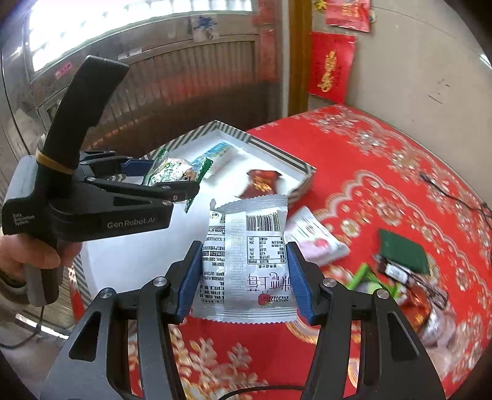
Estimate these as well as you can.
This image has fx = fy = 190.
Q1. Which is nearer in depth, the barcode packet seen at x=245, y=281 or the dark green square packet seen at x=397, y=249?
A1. the barcode packet

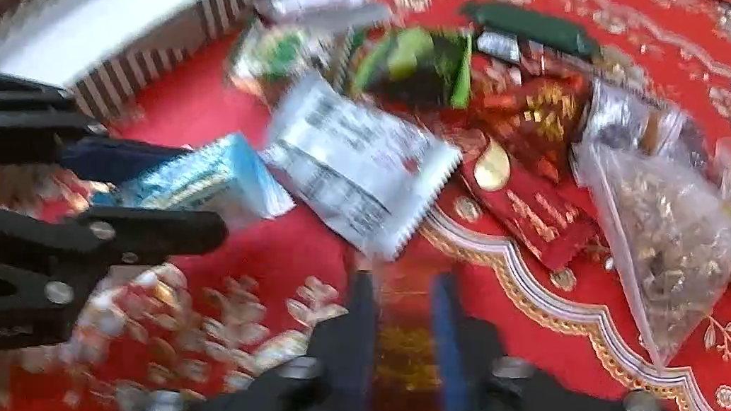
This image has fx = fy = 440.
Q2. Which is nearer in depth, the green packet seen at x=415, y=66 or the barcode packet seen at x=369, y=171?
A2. the barcode packet

